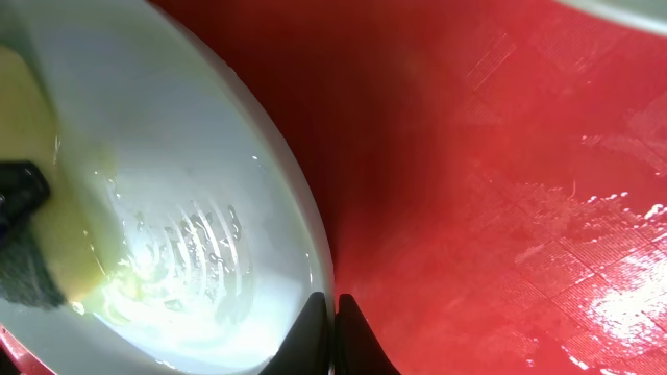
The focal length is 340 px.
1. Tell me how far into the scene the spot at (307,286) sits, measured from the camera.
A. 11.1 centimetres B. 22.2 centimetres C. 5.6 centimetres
A.
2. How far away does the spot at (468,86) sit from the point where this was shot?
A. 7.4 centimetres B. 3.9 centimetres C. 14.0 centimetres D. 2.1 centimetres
A.
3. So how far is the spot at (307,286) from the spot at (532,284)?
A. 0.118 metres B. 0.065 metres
B.
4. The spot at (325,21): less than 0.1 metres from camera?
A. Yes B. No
A.
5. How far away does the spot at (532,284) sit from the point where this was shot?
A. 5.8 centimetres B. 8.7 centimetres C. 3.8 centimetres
B.
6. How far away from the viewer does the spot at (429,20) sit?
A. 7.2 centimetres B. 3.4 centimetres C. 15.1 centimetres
A.
